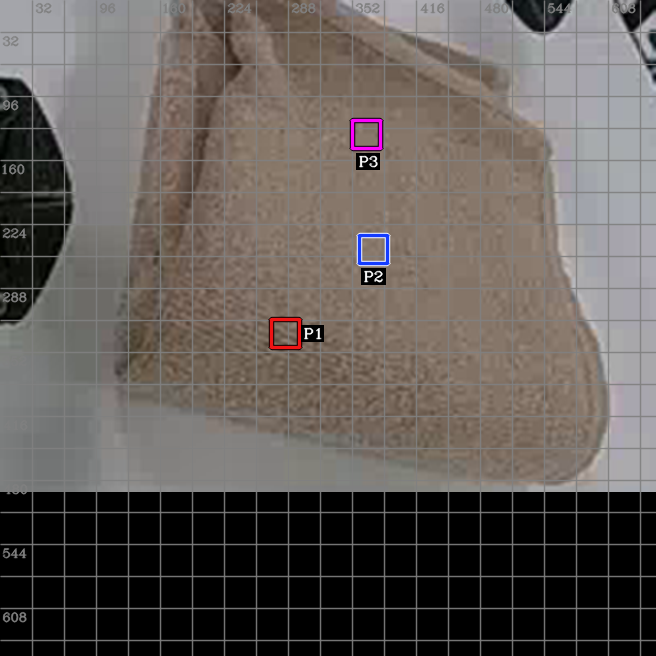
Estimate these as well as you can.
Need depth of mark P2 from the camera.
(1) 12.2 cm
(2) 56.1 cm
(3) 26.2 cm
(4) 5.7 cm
(3) 26.2 cm
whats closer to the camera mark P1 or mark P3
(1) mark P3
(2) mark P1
(2) mark P1
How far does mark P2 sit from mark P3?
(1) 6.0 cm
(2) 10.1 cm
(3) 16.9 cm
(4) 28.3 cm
(1) 6.0 cm
